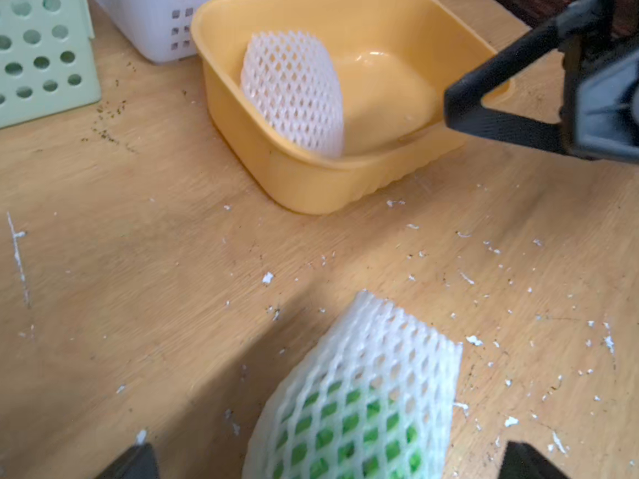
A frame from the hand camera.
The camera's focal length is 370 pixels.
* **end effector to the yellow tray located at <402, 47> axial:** 36 cm.
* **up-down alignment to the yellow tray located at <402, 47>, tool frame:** Up by 9 cm.
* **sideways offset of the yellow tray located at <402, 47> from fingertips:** Right by 8 cm.
